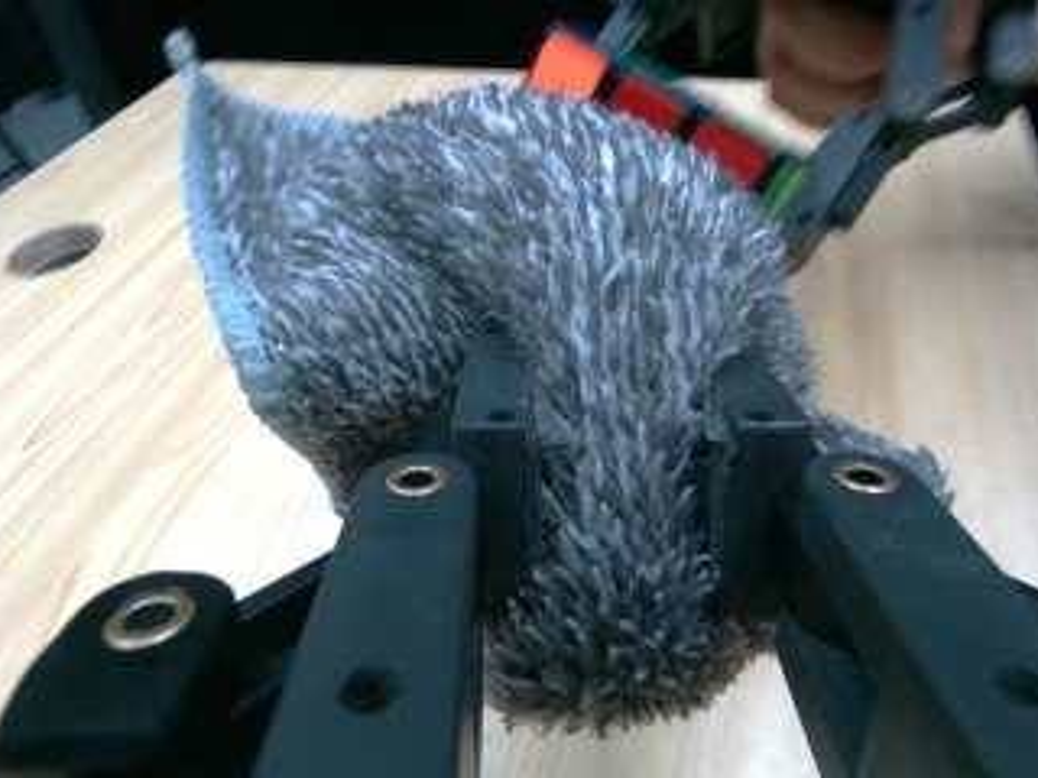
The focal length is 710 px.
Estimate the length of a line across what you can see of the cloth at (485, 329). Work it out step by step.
Actual span ≈ 7.8 cm
Opposite edges: (314, 470), (701, 154)
Apparent span = √((701 - 314)² + (470 - 154)²) = 500 px
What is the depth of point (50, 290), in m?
0.361
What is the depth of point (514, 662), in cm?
8.7
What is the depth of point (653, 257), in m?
0.095
